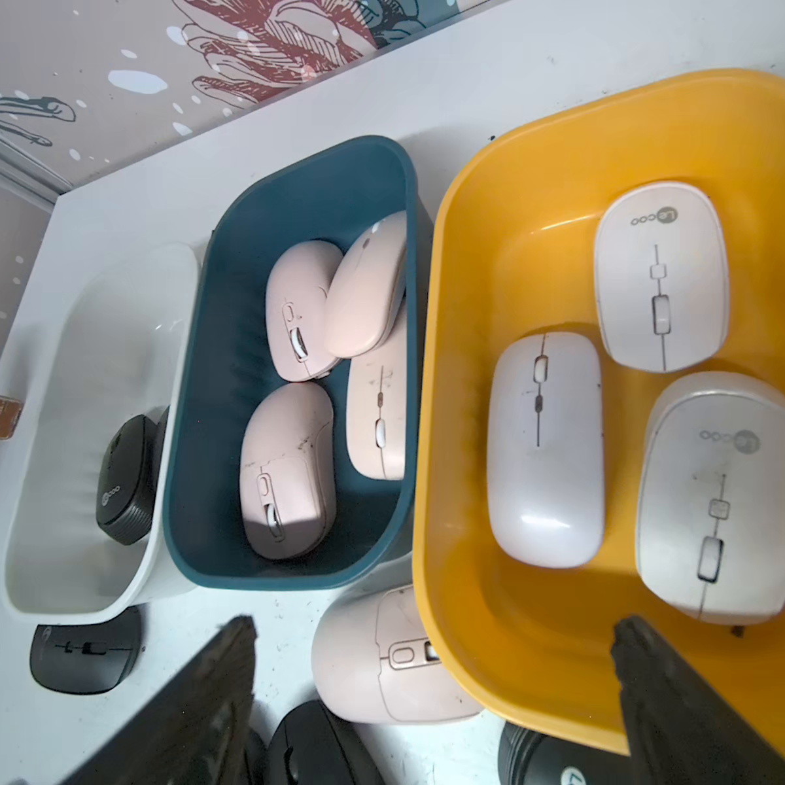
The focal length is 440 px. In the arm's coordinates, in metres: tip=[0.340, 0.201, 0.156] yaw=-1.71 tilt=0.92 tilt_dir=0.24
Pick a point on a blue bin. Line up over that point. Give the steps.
Blue bin: at (299, 169)
Where the gripper would land: (562, 602)
Error right in the image ≈ -0.136 m
Error up in the image ≈ 0.244 m
Image right, in the arm's axes = (cos(yaw), sin(yaw)) = (cos(-1.71), sin(-1.71)) = (-0.139, -0.990)
Image up, in the arm's axes = (-sin(yaw), cos(yaw)) = (0.990, -0.139)
Move = error right × image right + error up × image up = -0.136 × (-0.139, -0.990) + 0.244 × (0.990, -0.139) = (0.260, 0.101) m
Target = tip + move = (0.340, 0.201) + (0.260, 0.101) = (0.600, 0.302) m
Length of the move = √(0.260² + 0.101²) = 0.279 m
Lined up already (within 0.02 m)? 0.279 ≥ 0.02, so no
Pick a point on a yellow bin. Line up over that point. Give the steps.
Yellow bin: at (660, 109)
Where the gripper would land: (562, 602)
Error right in the image ≈ 0.074 m
Error up in the image ≈ 0.198 m
Image right, in the arm's axes = (cos(yaw), sin(yaw)) = (cos(-1.71), sin(-1.71)) = (-0.139, -0.990)
Image up, in the arm's axes = (-sin(yaw), cos(yaw)) = (0.990, -0.139)
Move = error right × image right + error up × image up = 0.074 × (-0.139, -0.990) + 0.198 × (0.990, -0.139) = (0.186, -0.101) m
Target = tip + move = (0.340, 0.201) + (0.186, -0.101) = (0.526, 0.100) m
Length of the move = √(0.186² + (-0.101)²) = 0.212 m
Lined up already (within 0.02 m)? 0.212 ≥ 0.02, so no
